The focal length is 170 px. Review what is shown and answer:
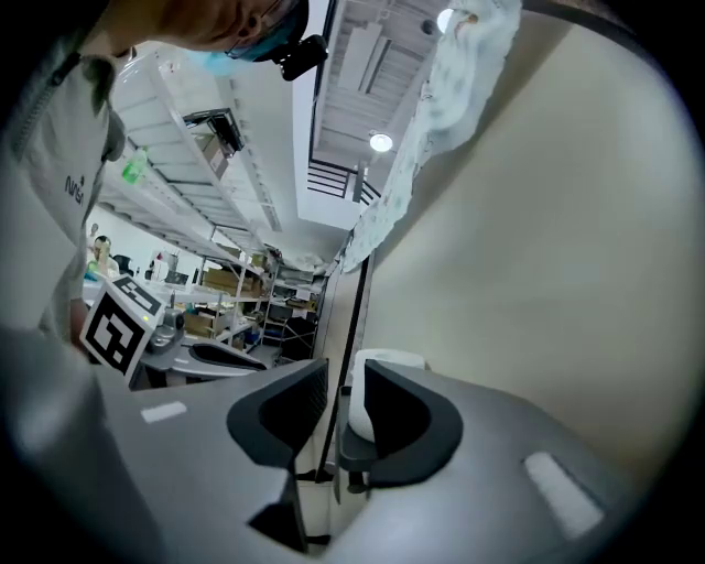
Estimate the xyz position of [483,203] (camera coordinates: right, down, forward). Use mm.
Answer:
(145, -82, 144)

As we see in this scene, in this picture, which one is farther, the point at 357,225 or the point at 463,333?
the point at 357,225

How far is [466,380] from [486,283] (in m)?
0.095

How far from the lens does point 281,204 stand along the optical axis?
7.525ft

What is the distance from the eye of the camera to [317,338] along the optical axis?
212.4cm

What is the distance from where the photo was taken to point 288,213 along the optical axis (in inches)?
99.25

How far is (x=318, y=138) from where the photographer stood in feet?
12.054

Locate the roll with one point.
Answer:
[356, 410]

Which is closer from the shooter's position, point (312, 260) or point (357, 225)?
point (357, 225)

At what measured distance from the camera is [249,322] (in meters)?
2.257

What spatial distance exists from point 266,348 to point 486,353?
3.402 metres

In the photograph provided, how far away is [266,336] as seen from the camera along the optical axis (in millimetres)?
3023

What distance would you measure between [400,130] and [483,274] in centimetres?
490.4

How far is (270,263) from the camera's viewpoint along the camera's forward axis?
2849mm

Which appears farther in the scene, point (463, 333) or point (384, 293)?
point (384, 293)

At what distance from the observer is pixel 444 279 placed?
0.207 m

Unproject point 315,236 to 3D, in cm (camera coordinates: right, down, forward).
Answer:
(-67.4, -82.5, 319.3)

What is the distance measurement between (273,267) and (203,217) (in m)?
1.692
